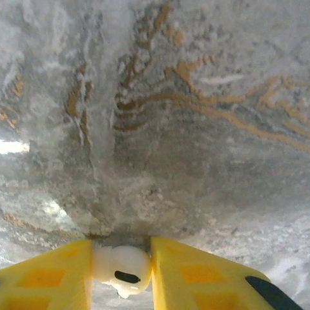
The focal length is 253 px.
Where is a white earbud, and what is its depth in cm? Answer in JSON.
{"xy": [121, 264], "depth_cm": 8.3}
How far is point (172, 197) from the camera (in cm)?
8.1
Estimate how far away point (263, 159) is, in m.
0.07
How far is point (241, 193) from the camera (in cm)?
8.0
